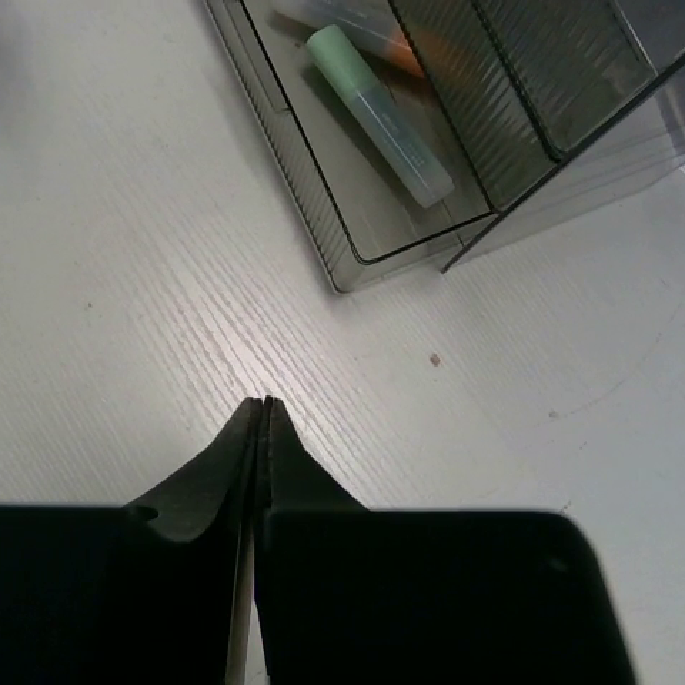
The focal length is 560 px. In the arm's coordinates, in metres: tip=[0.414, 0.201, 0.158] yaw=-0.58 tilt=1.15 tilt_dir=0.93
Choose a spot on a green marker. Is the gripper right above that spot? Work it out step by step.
Green marker: pixel (424, 177)
Going straight down, the gripper lands at: (237, 454)
Offset right in the image ≈ 0.096 m
Offset up in the image ≈ 0.150 m
Image right, in the arm's axes = (cos(yaw), sin(yaw)) = (cos(-0.58), sin(-0.58)) = (0.836, -0.548)
Image up, in the arm's axes = (-sin(yaw), cos(yaw)) = (0.548, 0.836)
Move = offset right × image right + offset up × image up = 0.096 × (0.836, -0.548) + 0.150 × (0.548, 0.836) = (0.162, 0.073) m
New position = tip + move = (0.414, 0.201) + (0.162, 0.073) = (0.576, 0.274) m
Length of the move = √(0.162² + 0.073²) = 0.178 m
Lined up (within 0.02 m)? 0.178 ≥ 0.02, so no
